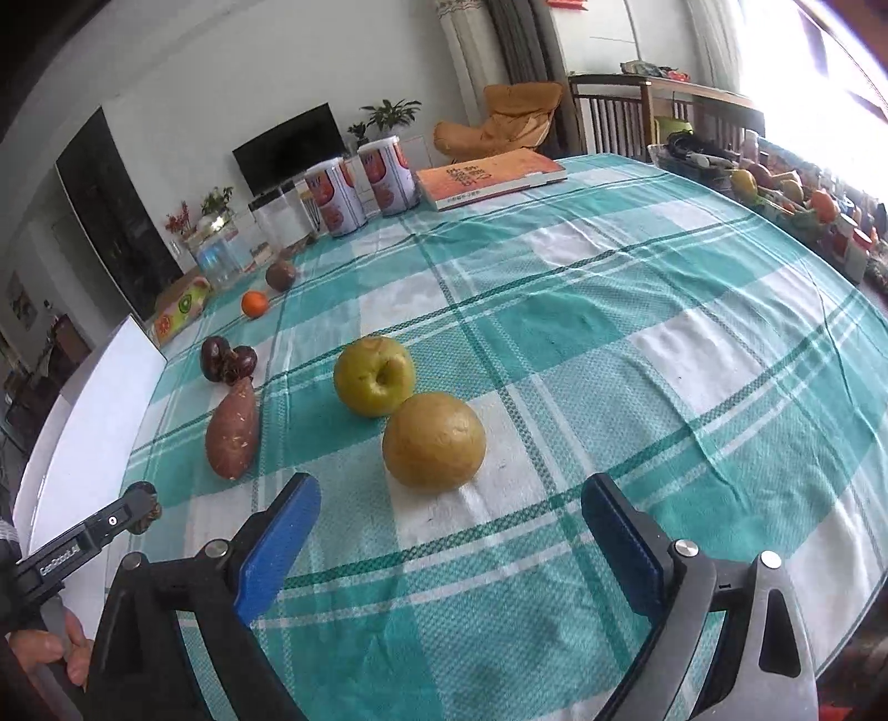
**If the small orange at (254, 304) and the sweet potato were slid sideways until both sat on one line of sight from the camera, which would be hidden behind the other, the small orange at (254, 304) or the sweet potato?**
the small orange

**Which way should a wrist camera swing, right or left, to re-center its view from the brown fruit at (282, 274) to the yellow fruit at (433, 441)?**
right

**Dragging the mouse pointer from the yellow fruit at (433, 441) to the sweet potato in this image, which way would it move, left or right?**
left

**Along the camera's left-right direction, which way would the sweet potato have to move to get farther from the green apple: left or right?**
left

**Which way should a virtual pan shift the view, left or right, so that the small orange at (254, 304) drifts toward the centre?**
left

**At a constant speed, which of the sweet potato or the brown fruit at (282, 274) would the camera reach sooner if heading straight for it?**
the sweet potato

